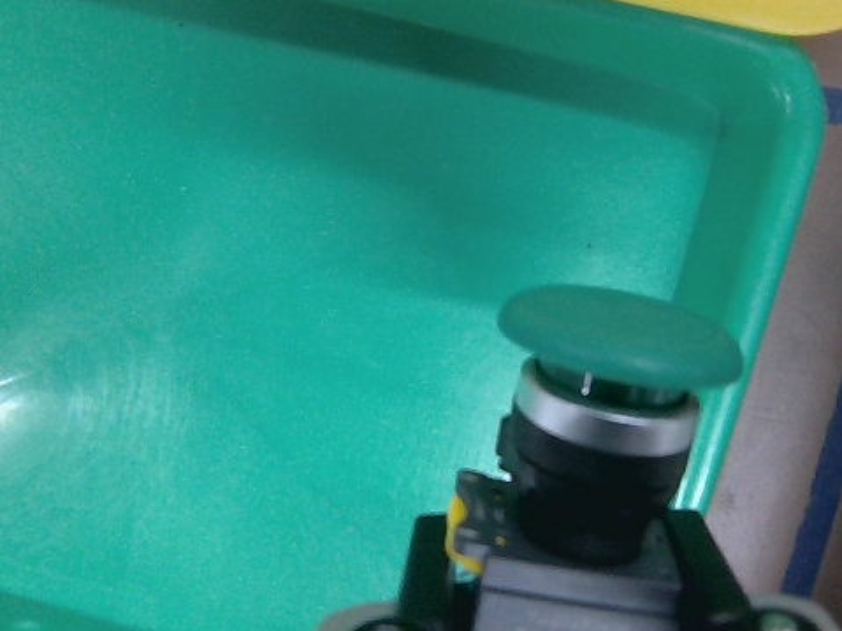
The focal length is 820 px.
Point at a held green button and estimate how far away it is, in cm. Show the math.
Pixel: (617, 336)
Edge pixels: (502, 307), (742, 367)
Size in pixels = √((742 - 502)² + (367 - 307)²) = 247 px
Actual size ≈ 4.3 cm
Depth = focal length · actual size / size in pixels = 820 · 4.3 / 247 = 14.3 cm
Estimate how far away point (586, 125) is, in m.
0.23
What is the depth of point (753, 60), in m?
0.21
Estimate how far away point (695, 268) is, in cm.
23.6
